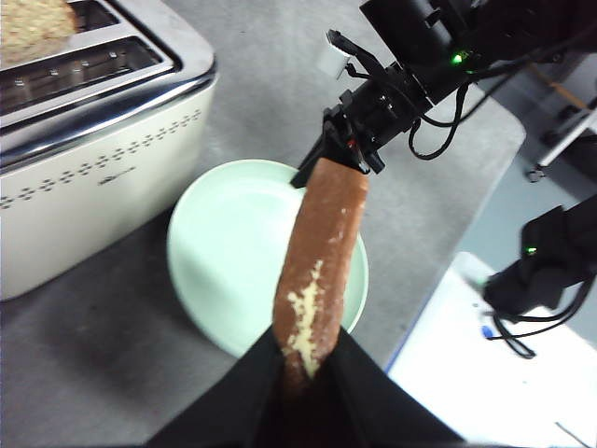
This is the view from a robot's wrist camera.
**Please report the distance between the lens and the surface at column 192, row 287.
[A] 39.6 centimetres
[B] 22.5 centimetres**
[A]

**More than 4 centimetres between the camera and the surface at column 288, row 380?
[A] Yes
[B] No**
[A]

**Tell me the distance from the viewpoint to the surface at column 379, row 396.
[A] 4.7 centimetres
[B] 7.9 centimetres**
[B]

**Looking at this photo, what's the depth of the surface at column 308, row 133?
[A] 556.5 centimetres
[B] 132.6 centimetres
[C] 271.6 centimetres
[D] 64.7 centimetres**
[D]

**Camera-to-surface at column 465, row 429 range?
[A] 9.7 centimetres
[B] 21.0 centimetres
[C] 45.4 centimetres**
[C]

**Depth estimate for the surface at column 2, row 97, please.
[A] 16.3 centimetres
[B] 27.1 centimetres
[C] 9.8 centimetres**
[B]

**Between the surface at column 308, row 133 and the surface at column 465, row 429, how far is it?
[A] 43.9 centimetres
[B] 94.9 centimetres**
[A]

